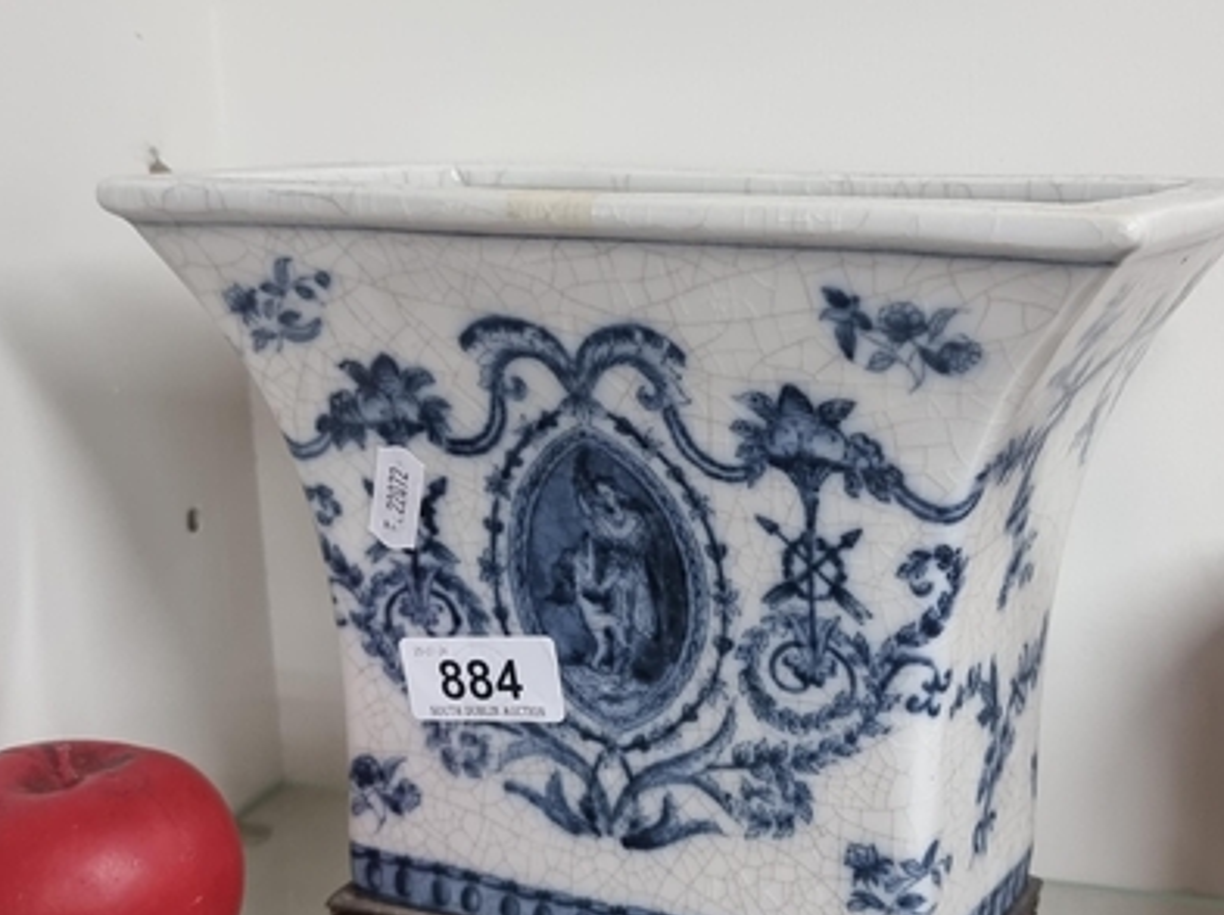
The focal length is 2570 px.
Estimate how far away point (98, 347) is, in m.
0.694
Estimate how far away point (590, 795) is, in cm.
60.2
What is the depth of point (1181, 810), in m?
0.709
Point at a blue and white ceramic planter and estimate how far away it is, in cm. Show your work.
Location: (699, 533)
Edge pixels: (147, 178), (1035, 776)
Size in pixels = √((1035 - 147)² + (776 - 178)²) = 1071 px
Actual size ≈ 23.9 cm
Distance = focal length · actual size / size in pixels = 2570 · 23.9 / 1071 = 57.4 cm
